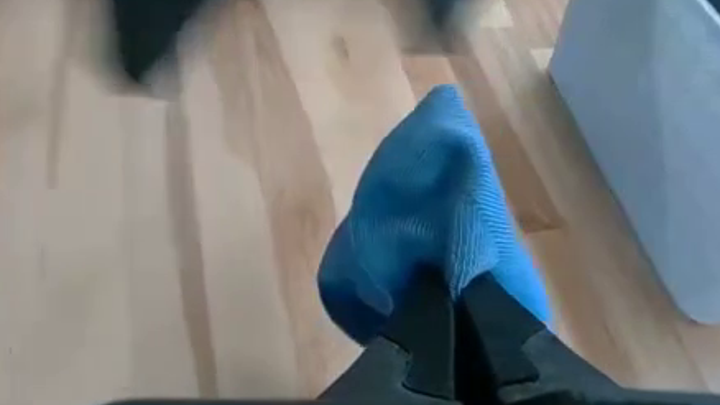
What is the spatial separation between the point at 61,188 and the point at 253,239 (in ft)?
0.41

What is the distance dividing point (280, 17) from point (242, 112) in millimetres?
114

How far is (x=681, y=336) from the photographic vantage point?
0.36 m

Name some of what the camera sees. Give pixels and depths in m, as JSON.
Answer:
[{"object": "blue garment", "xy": [424, 221], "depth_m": 0.107}]

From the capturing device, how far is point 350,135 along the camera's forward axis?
0.41 m

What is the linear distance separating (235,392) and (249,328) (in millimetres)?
37

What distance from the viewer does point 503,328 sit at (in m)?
0.07

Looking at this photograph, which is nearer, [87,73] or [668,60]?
[668,60]

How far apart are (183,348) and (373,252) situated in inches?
9.09

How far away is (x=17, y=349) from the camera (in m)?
0.29

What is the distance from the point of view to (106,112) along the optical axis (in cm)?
38.3

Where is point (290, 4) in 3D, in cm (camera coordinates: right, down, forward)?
(-6.2, -17.7, 47.6)

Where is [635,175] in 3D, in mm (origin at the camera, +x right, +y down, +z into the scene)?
(205, -20, 386)

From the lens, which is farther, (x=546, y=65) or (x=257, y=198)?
(x=546, y=65)

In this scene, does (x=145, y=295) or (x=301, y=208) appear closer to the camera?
(x=145, y=295)

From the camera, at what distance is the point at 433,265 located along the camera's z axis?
0.10 metres

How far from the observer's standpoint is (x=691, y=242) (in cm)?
34.6

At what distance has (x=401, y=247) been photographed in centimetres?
10.8
